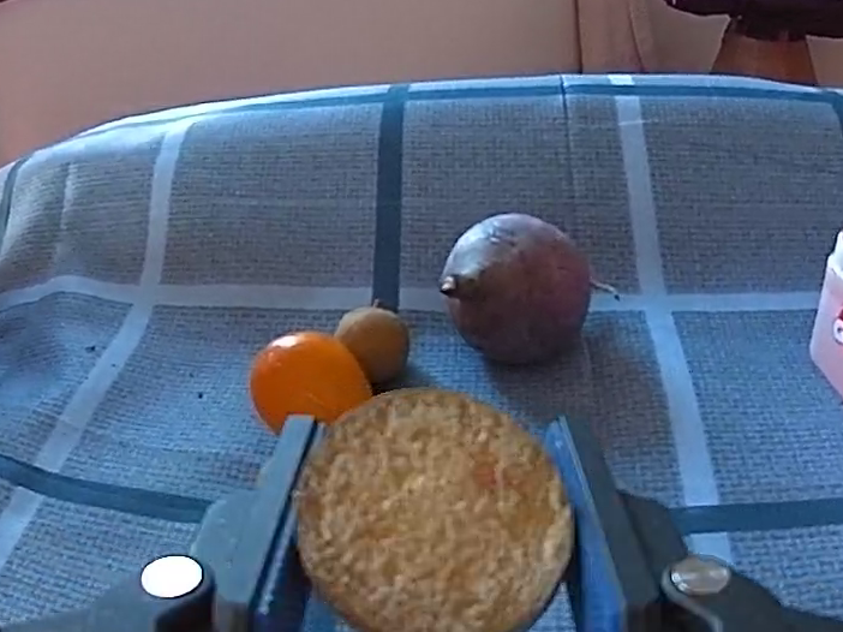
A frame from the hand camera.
Which side of the frame, right or left, would you cut away to lose the purple passion fruit at (515, 287) while keeping the small brown fruit at (371, 341)?
right

If a cursor that belongs on the small brown fruit at (371, 341) sat on the purple passion fruit at (515, 287) instead, which way would it be off, right or left?
right

